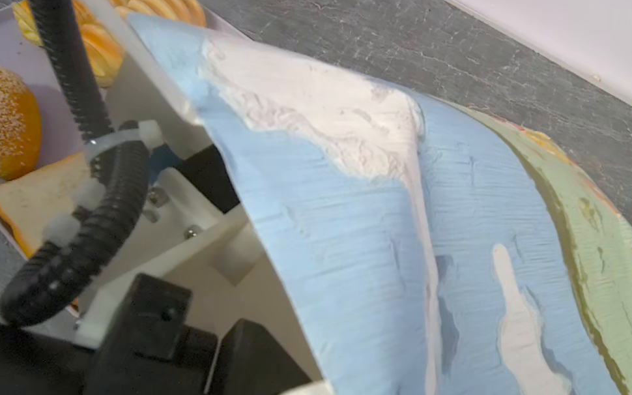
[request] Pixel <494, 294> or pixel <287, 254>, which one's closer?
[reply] pixel <287, 254>
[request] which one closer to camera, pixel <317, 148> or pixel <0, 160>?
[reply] pixel <317, 148>
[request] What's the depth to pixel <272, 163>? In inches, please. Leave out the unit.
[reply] 4.1
